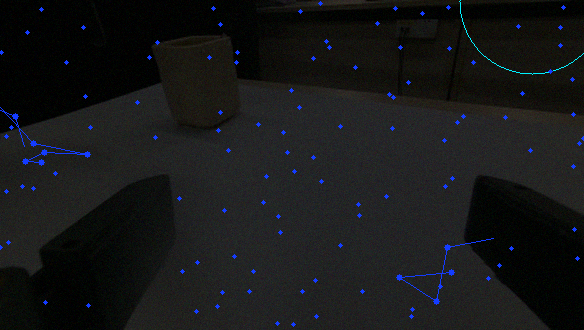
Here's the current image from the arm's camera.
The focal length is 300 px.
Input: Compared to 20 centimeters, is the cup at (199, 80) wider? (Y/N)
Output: N
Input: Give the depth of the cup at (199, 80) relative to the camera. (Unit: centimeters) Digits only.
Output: 36.9
